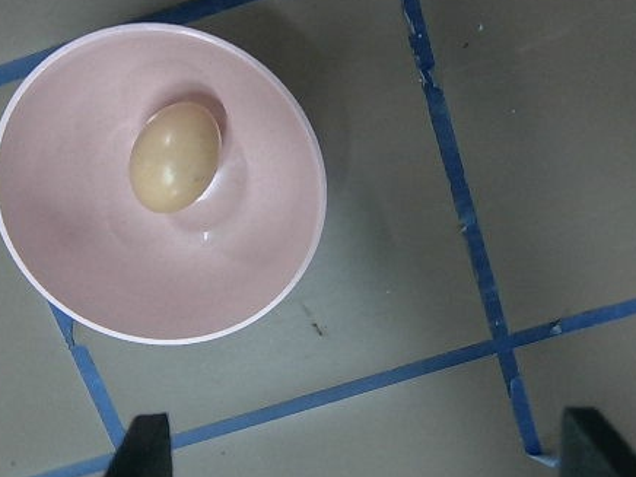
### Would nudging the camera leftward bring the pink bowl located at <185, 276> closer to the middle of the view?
yes

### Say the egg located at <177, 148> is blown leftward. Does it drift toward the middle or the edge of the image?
the edge

